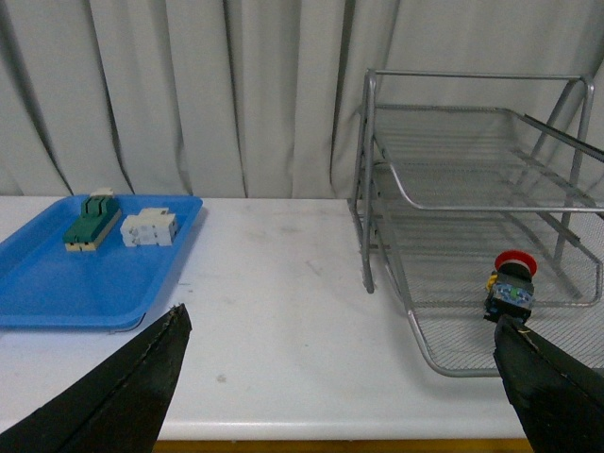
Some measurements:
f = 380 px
Please report the distance between the lens and the rack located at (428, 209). Reply in plain English.
Its depth is about 15.1 in.
